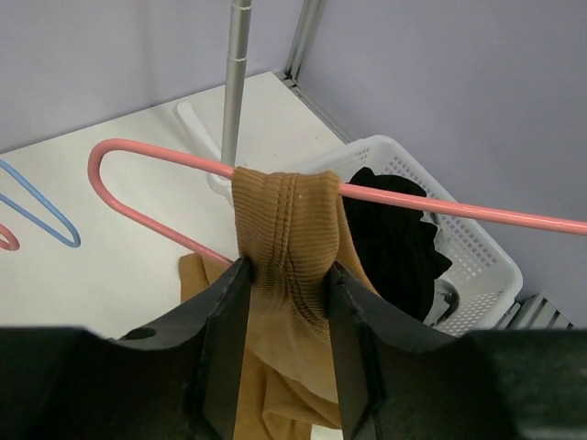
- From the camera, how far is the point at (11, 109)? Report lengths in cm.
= 52.0
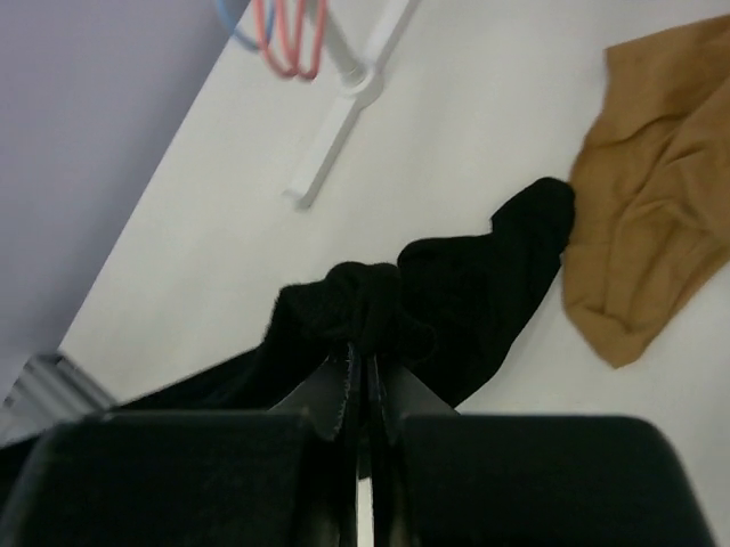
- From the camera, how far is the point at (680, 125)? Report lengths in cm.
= 40.1
